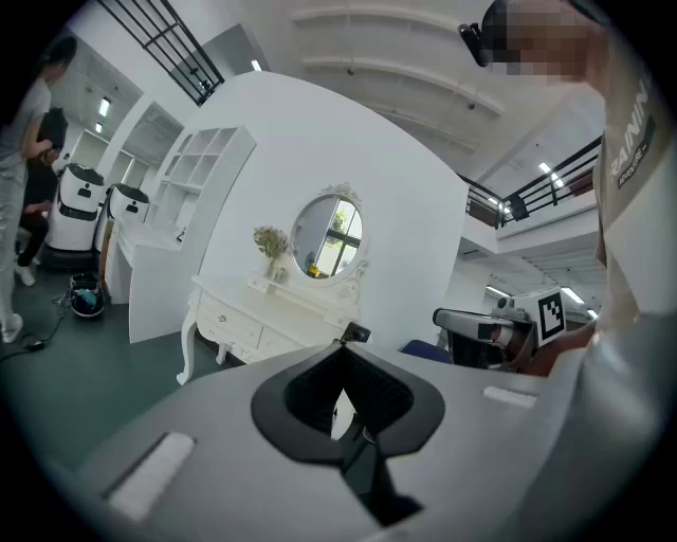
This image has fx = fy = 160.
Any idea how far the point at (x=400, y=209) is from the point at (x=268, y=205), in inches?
Approx. 37.3 in.
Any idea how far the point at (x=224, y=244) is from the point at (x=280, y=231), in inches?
Approx. 21.5 in.
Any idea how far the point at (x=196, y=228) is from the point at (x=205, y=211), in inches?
Approx. 6.0 in.
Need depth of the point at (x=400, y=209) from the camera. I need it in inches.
Approx. 38.8 in.
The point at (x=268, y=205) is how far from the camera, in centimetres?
Approx. 109.2 cm.
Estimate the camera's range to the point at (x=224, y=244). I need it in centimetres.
Approx. 112.0 cm.
